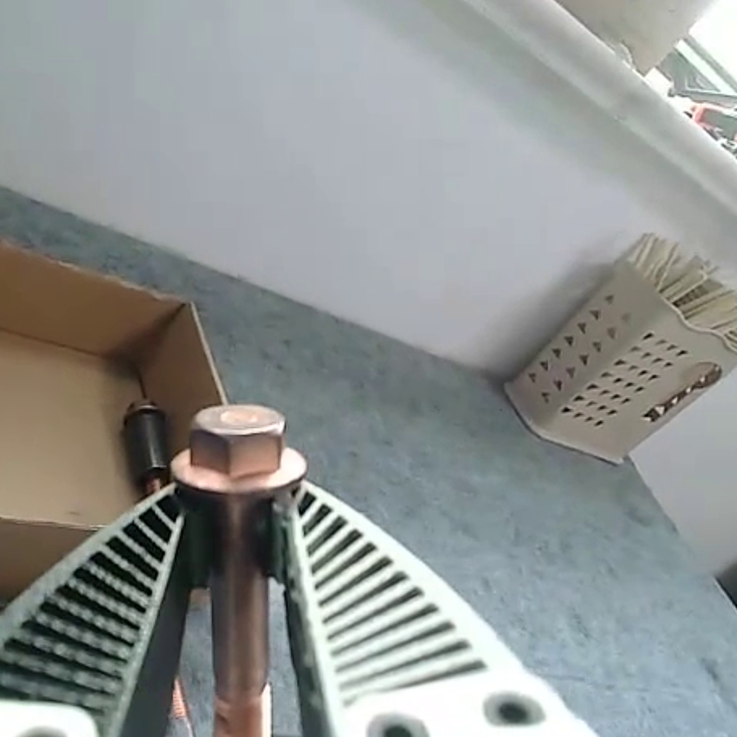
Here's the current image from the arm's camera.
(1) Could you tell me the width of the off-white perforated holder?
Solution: 154 millimetres
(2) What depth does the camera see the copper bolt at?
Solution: 114 millimetres
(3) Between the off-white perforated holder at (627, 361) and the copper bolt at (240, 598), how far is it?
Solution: 585 millimetres
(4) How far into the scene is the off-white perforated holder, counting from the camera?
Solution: 609 millimetres
